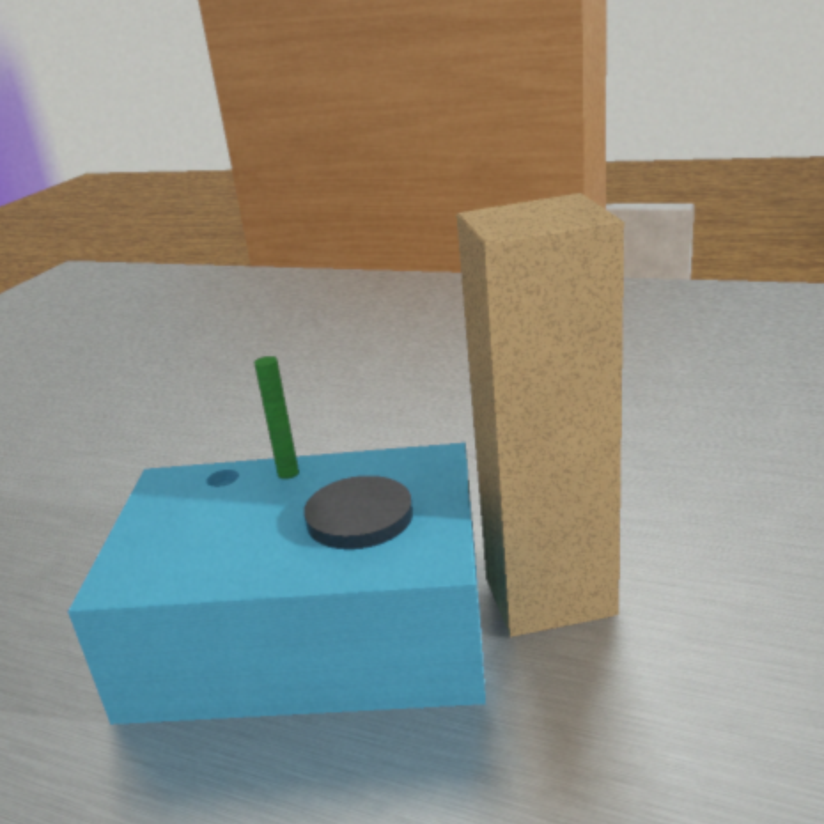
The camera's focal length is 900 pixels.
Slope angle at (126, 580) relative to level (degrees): 0
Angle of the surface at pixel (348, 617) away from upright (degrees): 0
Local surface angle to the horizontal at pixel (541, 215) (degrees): 0
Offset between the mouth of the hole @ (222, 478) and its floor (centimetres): 0.7
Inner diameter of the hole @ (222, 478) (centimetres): 1.6
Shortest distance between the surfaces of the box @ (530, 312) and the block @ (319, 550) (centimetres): 0.4
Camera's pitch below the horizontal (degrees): 27
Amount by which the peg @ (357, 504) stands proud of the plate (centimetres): 0.7
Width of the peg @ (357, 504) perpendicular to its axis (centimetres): 4.8
